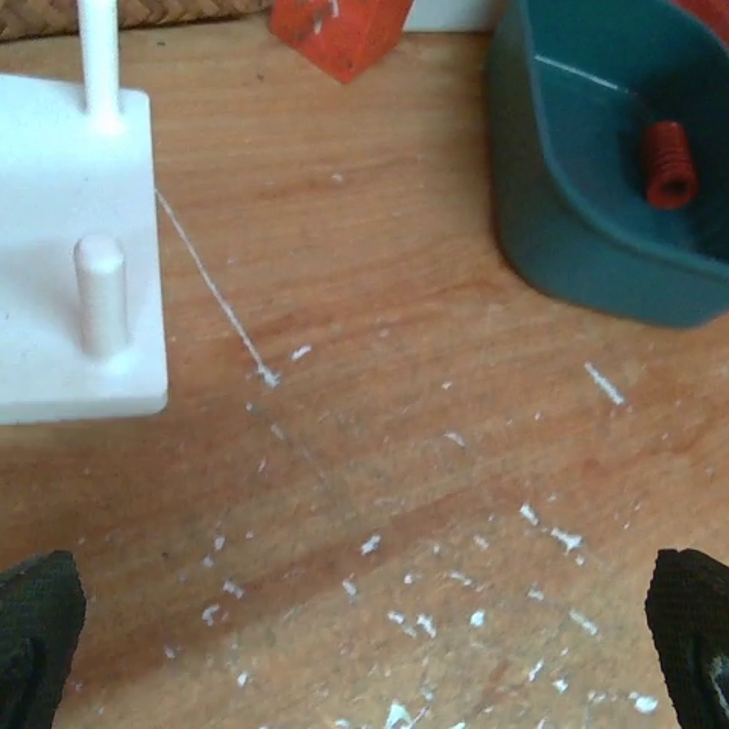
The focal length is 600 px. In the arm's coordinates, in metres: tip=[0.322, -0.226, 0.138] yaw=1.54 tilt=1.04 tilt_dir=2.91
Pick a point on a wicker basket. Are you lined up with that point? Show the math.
Wicker basket: at (0, 23)
Spot straight below the gripper: (251, 661)
Offset right in the picture ≈ -0.144 m
Offset up in the picture ≈ 0.253 m
Picture right, in the arm's axes = (cos(yaw), sin(yaw)) = (cos(1.54), sin(1.54)) = (0.031, 1.000)
Picture up, in the arm's axes = (-sin(yaw), cos(yaw)) = (-1.000, 0.031)
Move = offset right × picture right + offset up × picture up = -0.144 × (0.031, 1.000) + 0.253 × (-1.000, 0.031) = (-0.257, -0.136) m
Goal = tip + move = (0.322, -0.226) + (-0.257, -0.136) = (0.065, -0.362) m
Length of the move = √((-0.257)² + (-0.136)²) = 0.291 m
Lined up (within 0.02 m)? 0.291 ≥ 0.02, so no
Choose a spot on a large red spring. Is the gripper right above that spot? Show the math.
Large red spring: at (664, 155)
Spot straight below the gripper: (251, 661)
Offset right in the picture ≈ 0.230 m
Offset up in the picture ≈ 0.296 m
Picture right, in the arm's axes = (cos(yaw), sin(yaw)) = (cos(1.54), sin(1.54)) = (0.031, 1.000)
Picture up, in the arm's axes = (-sin(yaw), cos(yaw)) = (-1.000, 0.031)
Move = offset right × picture right + offset up × picture up = 0.230 × (0.031, 1.000) + 0.296 × (-1.000, 0.031) = (-0.289, 0.239) m
Goal = tip + move = (0.322, -0.226) + (-0.289, 0.239) = (0.033, 0.013) m
Length of the move = √((-0.289)² + 0.239²) = 0.375 m
Lined up (within 0.02 m)? 0.375 ≥ 0.02, so no
